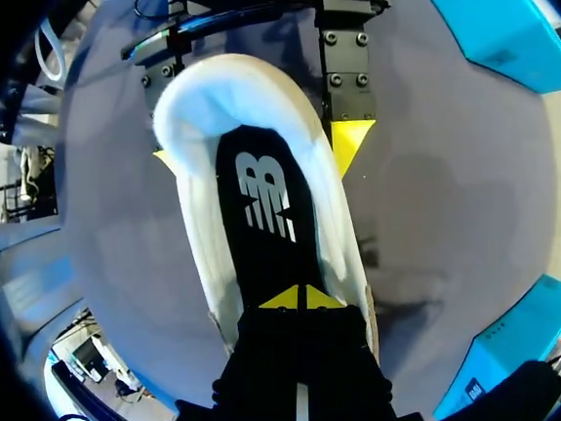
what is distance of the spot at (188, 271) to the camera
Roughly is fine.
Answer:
18 centimeters
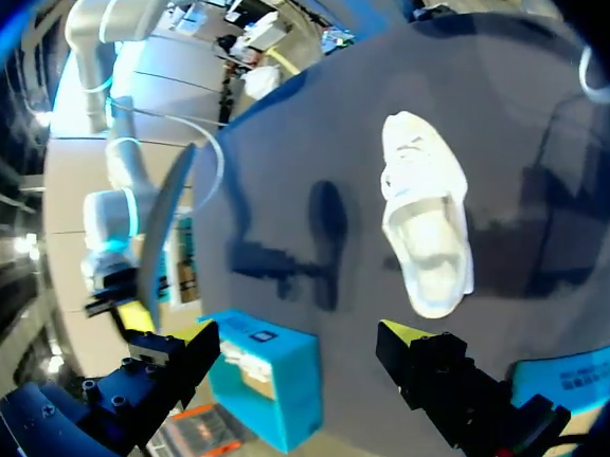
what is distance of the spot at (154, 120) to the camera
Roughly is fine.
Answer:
161 centimeters
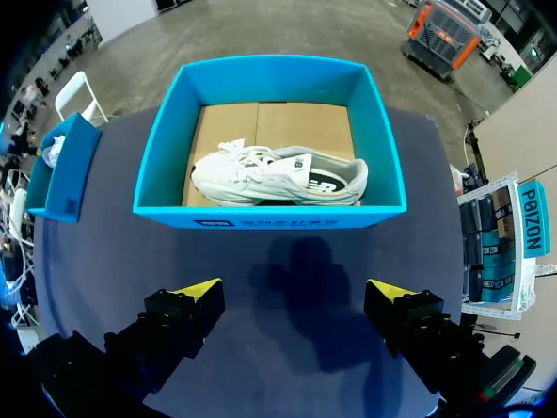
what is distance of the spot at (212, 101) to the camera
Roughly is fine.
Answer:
40 centimeters
